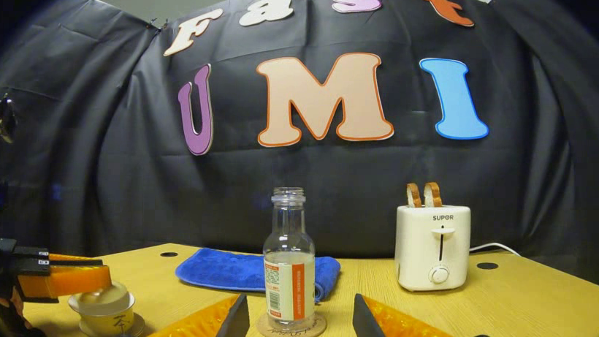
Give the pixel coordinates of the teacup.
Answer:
(107, 311)

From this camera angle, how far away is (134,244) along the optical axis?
2.430 feet

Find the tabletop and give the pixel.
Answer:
(497, 302)

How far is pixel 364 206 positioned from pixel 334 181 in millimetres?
107

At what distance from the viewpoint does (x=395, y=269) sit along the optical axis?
0.43 meters

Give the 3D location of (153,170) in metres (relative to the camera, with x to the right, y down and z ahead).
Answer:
(-0.572, -0.010, 0.790)

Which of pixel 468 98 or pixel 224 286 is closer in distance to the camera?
pixel 224 286

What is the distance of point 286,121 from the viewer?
654 mm

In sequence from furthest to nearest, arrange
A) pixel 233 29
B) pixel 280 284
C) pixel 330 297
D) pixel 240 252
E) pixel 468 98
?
pixel 233 29 > pixel 240 252 > pixel 468 98 > pixel 330 297 > pixel 280 284

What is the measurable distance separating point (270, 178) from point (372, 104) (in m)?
0.37

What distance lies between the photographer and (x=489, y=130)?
1.571ft

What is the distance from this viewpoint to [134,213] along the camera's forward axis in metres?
0.77

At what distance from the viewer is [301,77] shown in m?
0.66

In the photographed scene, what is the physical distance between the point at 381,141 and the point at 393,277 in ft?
1.23

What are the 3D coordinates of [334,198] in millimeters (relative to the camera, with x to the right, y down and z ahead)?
(91, 88, 599)

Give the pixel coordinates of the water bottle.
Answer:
(289,262)

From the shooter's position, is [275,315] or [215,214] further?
[215,214]

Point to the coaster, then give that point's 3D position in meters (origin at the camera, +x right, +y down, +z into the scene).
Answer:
(292, 328), at (-0.010, 0.215, 0.217)

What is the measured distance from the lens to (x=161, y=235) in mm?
767

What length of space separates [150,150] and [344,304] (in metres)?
0.90

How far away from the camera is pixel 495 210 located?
45.6cm
